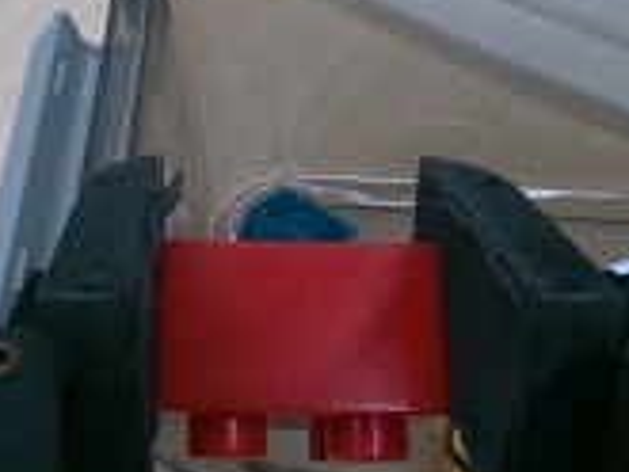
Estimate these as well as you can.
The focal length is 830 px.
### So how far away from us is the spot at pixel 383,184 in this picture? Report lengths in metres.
0.320 m

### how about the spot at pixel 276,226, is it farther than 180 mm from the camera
yes

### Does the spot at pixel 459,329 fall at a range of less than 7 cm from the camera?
no

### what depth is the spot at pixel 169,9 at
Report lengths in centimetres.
21.0 cm

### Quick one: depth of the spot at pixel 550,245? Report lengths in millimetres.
89 mm

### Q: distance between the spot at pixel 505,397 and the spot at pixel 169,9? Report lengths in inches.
6.2 in

